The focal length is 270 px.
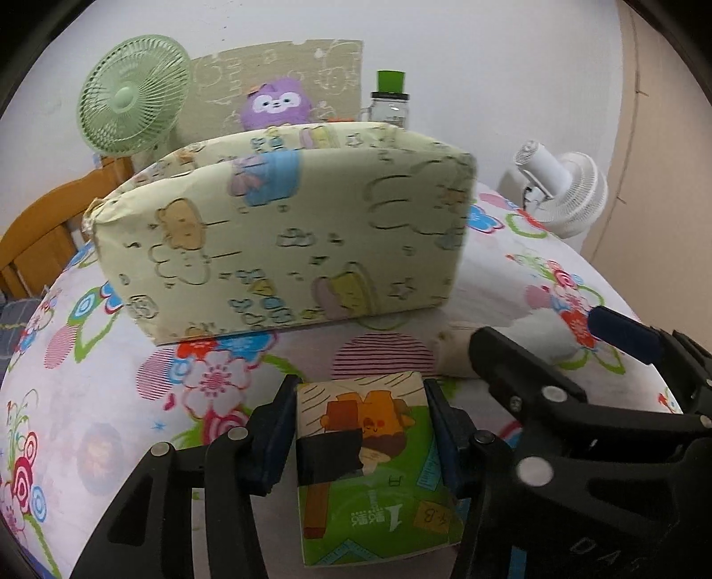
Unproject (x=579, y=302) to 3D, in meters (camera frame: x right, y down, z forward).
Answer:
(0.195, -0.008, 0.184)

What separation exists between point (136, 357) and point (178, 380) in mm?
47

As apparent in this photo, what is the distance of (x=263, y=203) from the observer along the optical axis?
0.325 ft

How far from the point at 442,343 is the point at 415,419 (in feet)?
0.19

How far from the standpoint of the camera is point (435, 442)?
84mm

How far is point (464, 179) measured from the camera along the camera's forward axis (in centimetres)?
11.0

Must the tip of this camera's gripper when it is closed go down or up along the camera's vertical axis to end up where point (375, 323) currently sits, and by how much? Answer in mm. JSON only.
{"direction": "up", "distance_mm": 27}

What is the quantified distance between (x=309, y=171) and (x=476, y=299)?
5.60 inches

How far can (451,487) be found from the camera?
6.4 cm

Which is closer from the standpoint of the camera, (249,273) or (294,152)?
(294,152)

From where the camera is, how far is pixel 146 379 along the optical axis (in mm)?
126

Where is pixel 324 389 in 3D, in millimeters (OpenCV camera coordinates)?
(-13, 30, 102)

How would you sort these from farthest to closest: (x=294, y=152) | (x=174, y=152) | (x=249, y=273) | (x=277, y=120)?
(x=277, y=120)
(x=174, y=152)
(x=249, y=273)
(x=294, y=152)

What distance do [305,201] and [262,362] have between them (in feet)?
0.29

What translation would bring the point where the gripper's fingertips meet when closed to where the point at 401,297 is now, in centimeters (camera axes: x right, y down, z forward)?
(2.4, -4.3, 2.4)

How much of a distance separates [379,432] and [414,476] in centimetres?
2.0

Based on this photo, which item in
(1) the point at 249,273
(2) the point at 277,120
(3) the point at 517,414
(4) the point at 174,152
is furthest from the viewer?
(2) the point at 277,120

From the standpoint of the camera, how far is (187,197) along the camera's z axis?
0.09 metres

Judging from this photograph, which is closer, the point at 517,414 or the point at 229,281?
the point at 517,414

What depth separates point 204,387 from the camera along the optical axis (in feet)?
0.42

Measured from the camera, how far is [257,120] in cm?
38.9

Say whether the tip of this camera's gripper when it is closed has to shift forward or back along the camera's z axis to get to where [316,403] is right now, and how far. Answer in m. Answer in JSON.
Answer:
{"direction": "back", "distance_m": 0.034}

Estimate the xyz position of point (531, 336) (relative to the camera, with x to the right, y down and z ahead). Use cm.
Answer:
(9.9, 1.4, 13.5)

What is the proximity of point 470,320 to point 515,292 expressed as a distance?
59 millimetres

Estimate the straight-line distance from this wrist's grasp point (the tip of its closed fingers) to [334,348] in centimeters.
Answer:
2.8

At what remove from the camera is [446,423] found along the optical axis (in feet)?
0.26

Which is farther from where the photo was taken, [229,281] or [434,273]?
[434,273]
